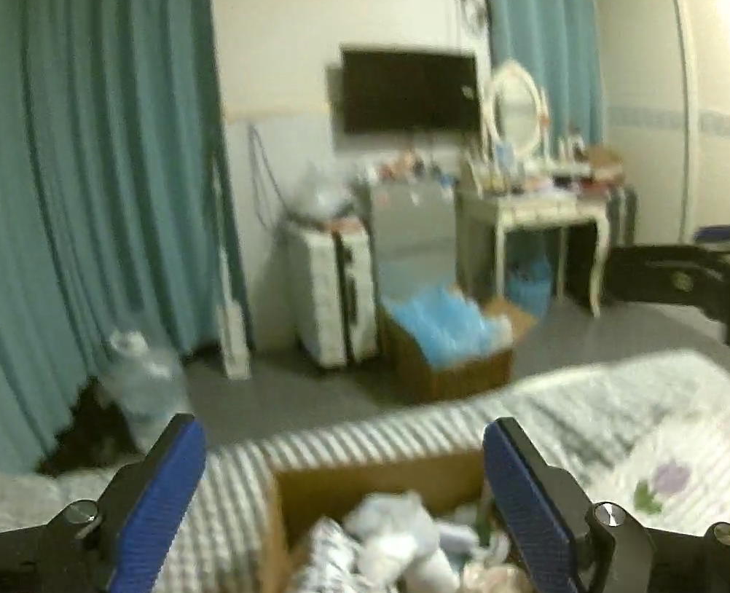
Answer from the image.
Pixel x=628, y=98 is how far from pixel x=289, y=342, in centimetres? 236.7 centimetres.
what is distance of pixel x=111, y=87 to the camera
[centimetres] 160.6 centimetres.
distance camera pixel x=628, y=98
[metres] 2.120 metres.
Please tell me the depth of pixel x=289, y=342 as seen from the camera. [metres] 2.197 metres.
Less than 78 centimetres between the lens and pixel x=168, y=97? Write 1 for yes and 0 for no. 0
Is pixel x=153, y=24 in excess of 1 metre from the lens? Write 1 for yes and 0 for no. 1
